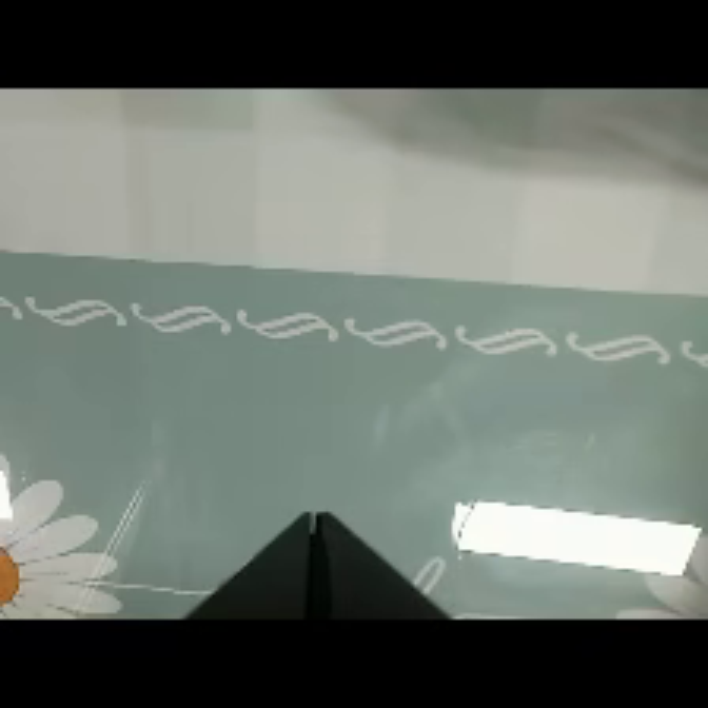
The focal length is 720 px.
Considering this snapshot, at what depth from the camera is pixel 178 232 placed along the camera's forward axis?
0.782 ft

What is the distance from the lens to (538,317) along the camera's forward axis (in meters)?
0.243

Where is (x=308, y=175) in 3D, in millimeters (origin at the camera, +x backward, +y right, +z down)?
(-227, 0, -68)

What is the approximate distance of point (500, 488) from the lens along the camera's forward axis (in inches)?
10.88

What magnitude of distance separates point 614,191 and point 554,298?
0.037 m

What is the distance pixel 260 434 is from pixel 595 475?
0.126 m

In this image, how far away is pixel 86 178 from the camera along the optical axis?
23.1cm

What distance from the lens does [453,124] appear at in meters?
0.218

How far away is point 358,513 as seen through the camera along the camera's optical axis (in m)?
0.287

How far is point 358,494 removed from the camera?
28.2 centimetres

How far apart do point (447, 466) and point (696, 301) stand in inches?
3.96

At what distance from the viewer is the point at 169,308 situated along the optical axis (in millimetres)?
251

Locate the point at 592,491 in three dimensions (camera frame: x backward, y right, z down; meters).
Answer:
(-0.274, 0.108, 0.037)

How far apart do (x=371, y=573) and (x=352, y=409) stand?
117 mm

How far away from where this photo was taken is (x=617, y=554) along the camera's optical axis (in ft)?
0.944

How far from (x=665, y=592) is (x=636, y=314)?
0.125 meters

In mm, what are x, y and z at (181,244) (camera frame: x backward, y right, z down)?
(-240, -42, -49)

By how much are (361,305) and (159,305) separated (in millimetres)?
70
